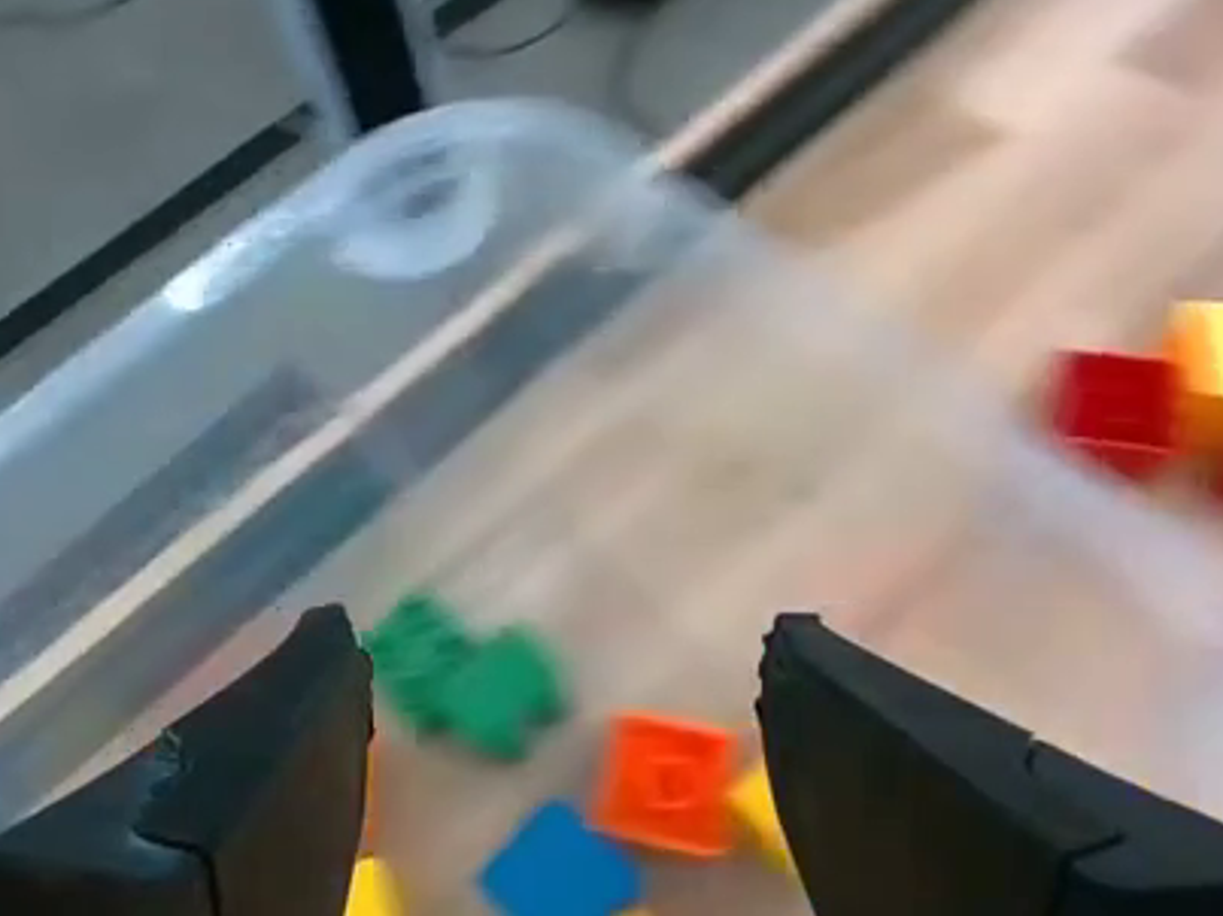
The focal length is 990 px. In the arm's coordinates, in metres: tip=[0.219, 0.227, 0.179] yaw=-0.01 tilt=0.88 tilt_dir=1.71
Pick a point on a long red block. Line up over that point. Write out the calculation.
Long red block: pixel (1115, 392)
Spot straight below the gripper: (635, 865)
Gap right in the image ≈ 0.148 m
Gap up in the image ≈ 0.124 m
Image right, in the arm's axes = (cos(yaw), sin(yaw)) = (cos(-0.01), sin(-0.01)) = (1.000, -0.010)
Image up, in the arm's axes = (-sin(yaw), cos(yaw)) = (0.010, 1.000)
Move = gap right × image right + gap up × image up = 0.148 × (1.000, -0.010) + 0.124 × (0.010, 1.000) = (0.149, 0.123) m
Target = tip + move = (0.219, 0.227) + (0.149, 0.123) = (0.368, 0.350) m
Distance to move = √(0.149² + 0.123²) = 0.193 m
Lined up already (within 0.02 m)? 0.193 ≥ 0.02, so no
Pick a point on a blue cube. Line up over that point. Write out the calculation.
Blue cube: pixel (562, 878)
Spot straight below the gripper: (635, 865)
Gap right in the image ≈ -0.019 m
Gap up in the image ≈ -0.002 m
Image right, in the arm's axes = (cos(yaw), sin(yaw)) = (cos(-0.01), sin(-0.01)) = (1.000, -0.010)
Image up, in the arm's axes = (-sin(yaw), cos(yaw)) = (0.010, 1.000)
Move = gap right × image right + gap up × image up = -0.019 × (1.000, -0.010) + (-0.002) × (0.010, 1.000) = (-0.019, -0.002) m
Target = tip + move = (0.219, 0.227) + (-0.019, -0.002) = (0.200, 0.225) m
Distance to move = √((-0.019)² + (-0.002)²) = 0.019 m
Lined up already (within 0.02 m)? 0.019 < 0.02, so yes
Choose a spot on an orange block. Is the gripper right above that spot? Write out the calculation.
Orange block: pixel (669, 756)
Spot straight below the gripper: (635, 865)
Gap right in the image ≈ 0.011 m
Gap up in the image ≈ 0.027 m
Image right, in the arm's axes = (cos(yaw), sin(yaw)) = (cos(-0.01), sin(-0.01)) = (1.000, -0.010)
Image up, in the arm's axes = (-sin(yaw), cos(yaw)) = (0.010, 1.000)
Move = gap right × image right + gap up × image up = 0.011 × (1.000, -0.010) + 0.027 × (0.010, 1.000) = (0.011, 0.027) m
Target = tip + move = (0.219, 0.227) + (0.011, 0.027) = (0.230, 0.254) m
Distance to move = √(0.011² + 0.027²) = 0.029 m
Lined up (within 0.02 m)? 0.029 ≥ 0.02, so no
